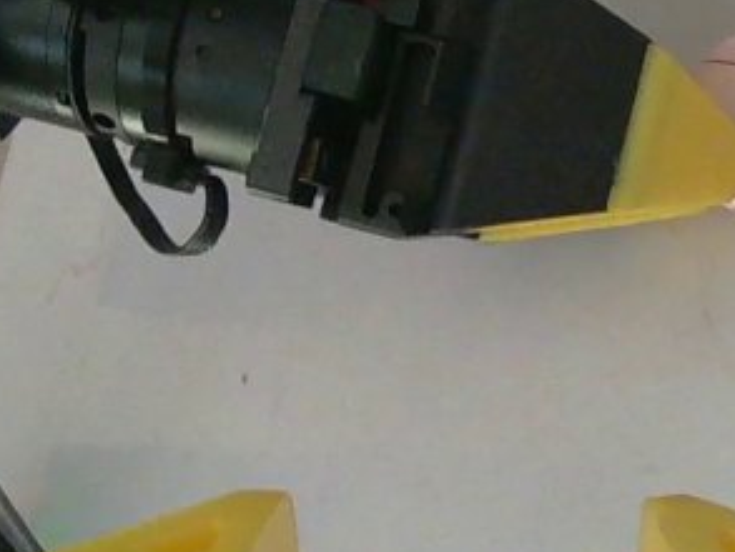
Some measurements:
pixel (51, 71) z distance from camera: 0.227 metres
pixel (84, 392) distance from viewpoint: 0.549 metres
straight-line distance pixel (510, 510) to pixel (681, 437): 0.064 metres
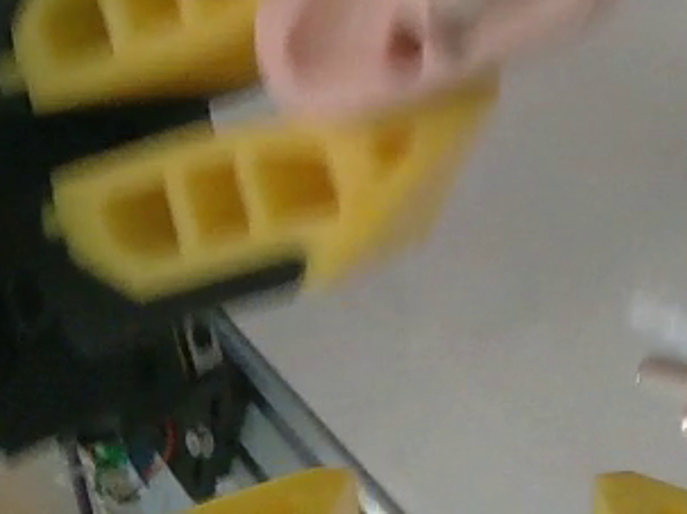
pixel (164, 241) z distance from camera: 0.135 metres
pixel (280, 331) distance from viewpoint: 0.379 metres
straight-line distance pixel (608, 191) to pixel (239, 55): 0.146 metres
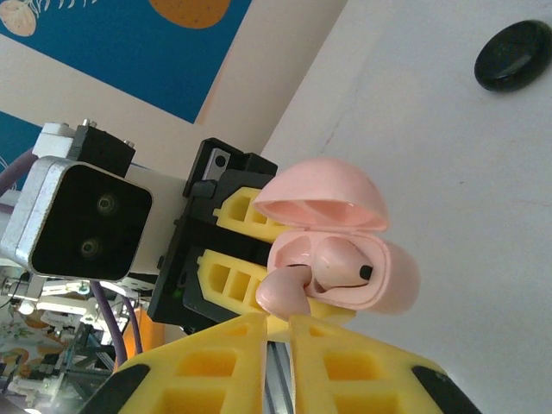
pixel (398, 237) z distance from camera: 0.286 metres
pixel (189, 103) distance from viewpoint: 0.637 metres
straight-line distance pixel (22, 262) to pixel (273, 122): 0.618 metres
